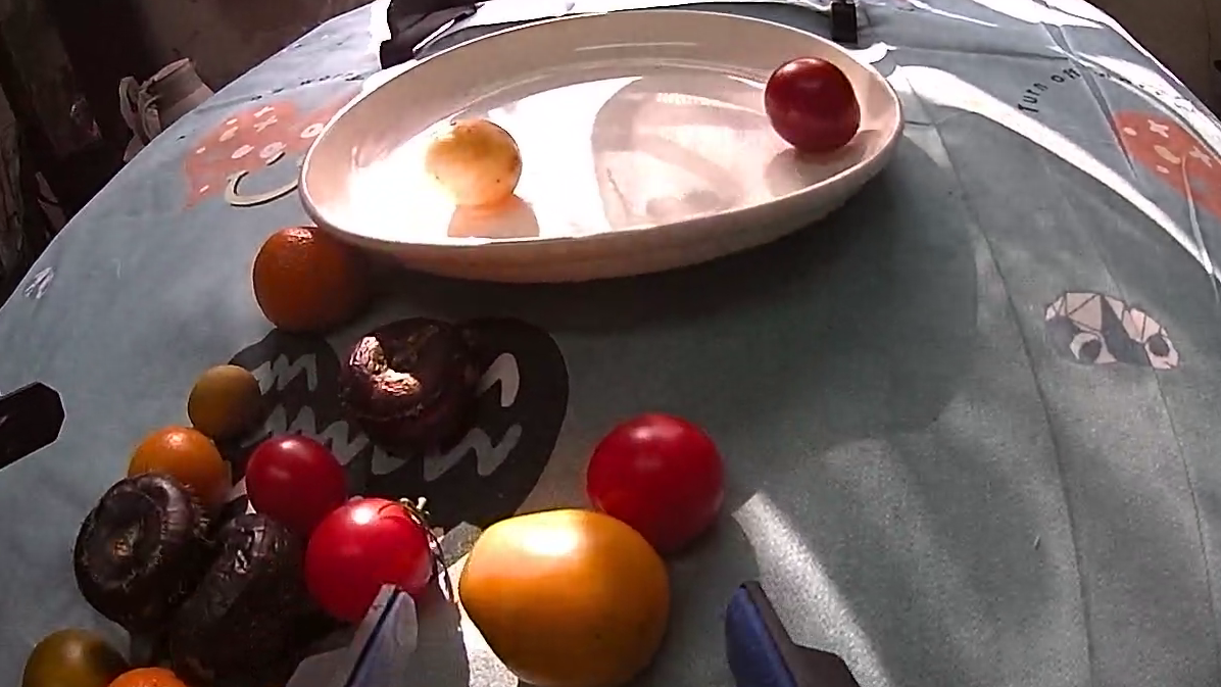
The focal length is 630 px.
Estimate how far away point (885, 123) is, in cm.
19.7
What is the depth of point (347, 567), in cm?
13.5
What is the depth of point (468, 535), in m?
0.16
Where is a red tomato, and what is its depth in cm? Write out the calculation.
Pixel: (653, 477)
Edges: (603, 438), (716, 514)
Size in the image = √((716 − 603)² + (514 − 438)²) = 136 px
True size ≈ 3.0 cm
Distance from the camera = focal length × true size / size in the image = 630 × 3.0 / 136 = 13.9 cm
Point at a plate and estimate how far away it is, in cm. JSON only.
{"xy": [653, 159], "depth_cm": 24.1}
